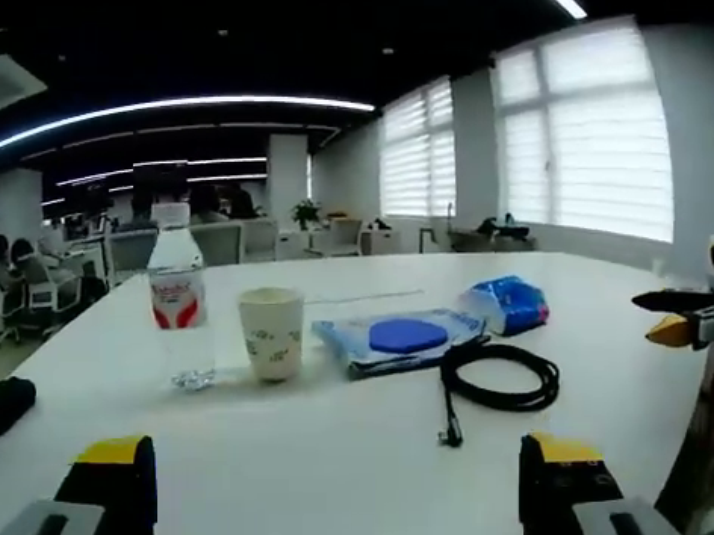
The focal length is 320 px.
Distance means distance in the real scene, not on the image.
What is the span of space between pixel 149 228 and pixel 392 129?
13.008 ft

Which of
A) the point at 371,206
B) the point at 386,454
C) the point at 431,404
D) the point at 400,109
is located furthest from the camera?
the point at 371,206

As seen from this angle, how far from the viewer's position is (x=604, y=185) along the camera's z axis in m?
1.812

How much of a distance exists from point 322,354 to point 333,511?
235 millimetres

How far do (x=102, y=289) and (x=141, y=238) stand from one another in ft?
2.757

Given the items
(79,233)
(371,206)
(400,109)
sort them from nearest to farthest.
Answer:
(79,233) < (400,109) < (371,206)

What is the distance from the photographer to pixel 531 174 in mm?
2474

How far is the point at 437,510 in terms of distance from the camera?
0.469 ft

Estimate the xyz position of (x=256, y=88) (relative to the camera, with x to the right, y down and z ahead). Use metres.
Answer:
(-1.416, -2.606, 3.905)

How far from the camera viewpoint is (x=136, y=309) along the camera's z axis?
541 mm

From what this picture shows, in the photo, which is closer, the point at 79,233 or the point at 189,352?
the point at 189,352

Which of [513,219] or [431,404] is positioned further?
[513,219]

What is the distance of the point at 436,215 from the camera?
383.0cm

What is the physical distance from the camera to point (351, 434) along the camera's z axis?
0.728 feet

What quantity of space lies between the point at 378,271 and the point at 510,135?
2.576 m

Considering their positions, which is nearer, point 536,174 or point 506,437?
point 506,437

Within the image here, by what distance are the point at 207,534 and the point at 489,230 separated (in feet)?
9.136

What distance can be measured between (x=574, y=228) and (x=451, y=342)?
2.338 metres

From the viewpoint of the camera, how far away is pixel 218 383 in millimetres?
289

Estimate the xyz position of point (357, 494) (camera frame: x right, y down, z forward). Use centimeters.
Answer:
(0.1, 13.8, 15.9)

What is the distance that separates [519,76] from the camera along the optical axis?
2428 millimetres

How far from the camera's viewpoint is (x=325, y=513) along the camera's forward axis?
0.143 meters

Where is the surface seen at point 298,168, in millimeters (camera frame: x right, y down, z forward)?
(-1161, -2008, 6147)
